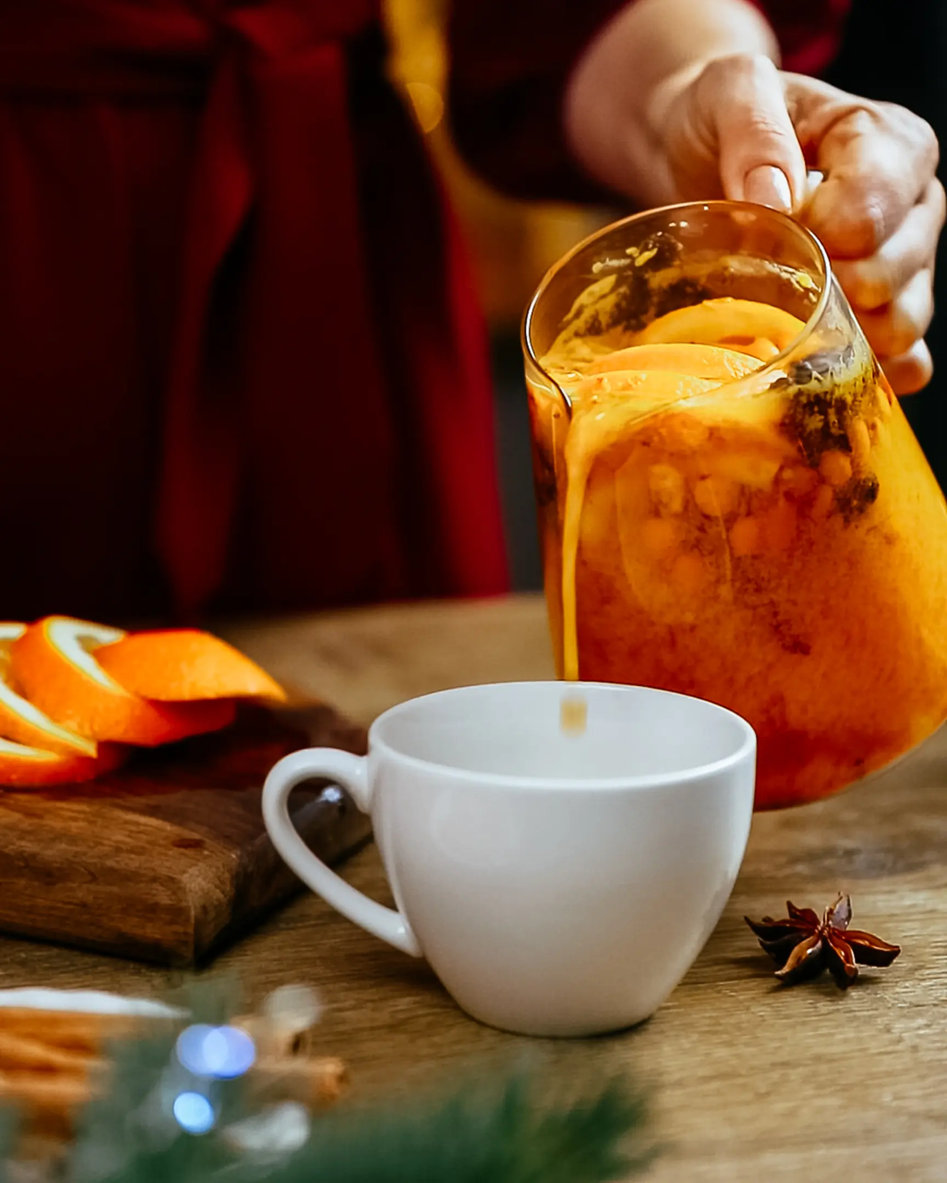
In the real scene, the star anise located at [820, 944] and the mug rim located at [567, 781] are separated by 8 centimetres, point to point.
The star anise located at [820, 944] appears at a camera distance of 51 centimetres.
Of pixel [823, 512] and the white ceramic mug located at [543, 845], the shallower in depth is the white ceramic mug located at [543, 845].
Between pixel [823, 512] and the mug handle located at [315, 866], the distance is 16 centimetres.
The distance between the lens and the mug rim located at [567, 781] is 48 centimetres.
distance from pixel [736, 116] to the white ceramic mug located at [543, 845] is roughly 23 centimetres
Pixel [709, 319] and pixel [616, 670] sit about 10 centimetres from each other.
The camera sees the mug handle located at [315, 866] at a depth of 51 centimetres.
